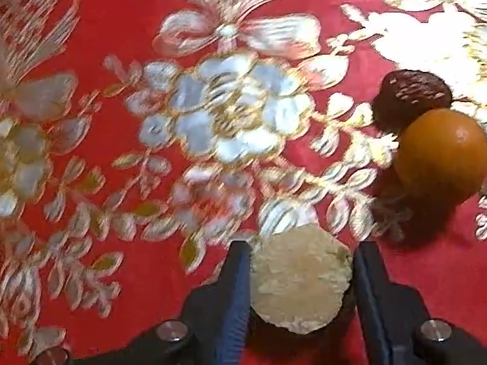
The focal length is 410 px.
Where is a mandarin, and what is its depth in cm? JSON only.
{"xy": [445, 152], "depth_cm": 12.1}
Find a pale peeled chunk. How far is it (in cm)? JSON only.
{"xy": [302, 268], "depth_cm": 11.2}
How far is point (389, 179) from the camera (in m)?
0.15
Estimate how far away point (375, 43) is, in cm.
16.9
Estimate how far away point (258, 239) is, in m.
0.14
